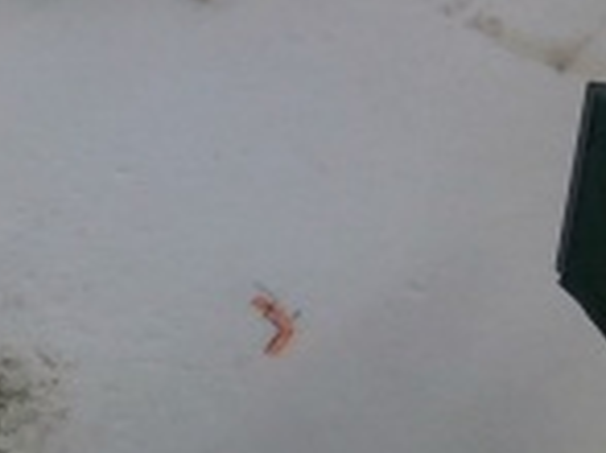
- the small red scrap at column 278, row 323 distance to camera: 0.15 meters
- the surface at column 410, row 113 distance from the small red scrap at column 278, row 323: 0.06 meters
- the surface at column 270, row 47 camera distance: 0.19 meters
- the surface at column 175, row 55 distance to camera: 0.19 meters
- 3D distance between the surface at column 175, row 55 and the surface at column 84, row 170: 0.04 meters
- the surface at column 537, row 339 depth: 0.16 meters
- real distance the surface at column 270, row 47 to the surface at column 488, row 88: 0.05 meters
